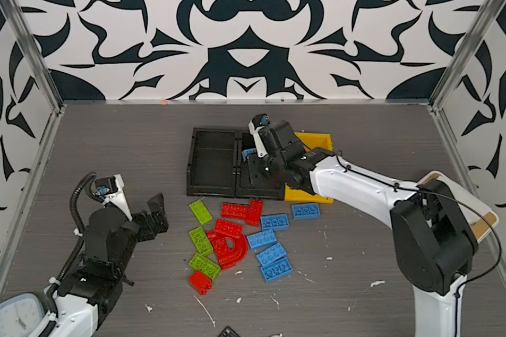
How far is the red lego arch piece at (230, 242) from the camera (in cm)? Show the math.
Edge pixels: (221, 220), (238, 264)
True span ~ 10.5 cm
Apparent span = sqrt((238 - 221)**2 + (264 - 220)**2) = 47 px
Focal length ~ 400 px
Depth = focal length * true span / apparent span = 400 * 10.5 / 47 = 89.4 cm
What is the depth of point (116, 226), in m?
0.636
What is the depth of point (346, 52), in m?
1.169
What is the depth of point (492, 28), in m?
1.044
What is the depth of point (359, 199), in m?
0.619
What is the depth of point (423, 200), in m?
0.571
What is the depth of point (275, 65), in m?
1.184
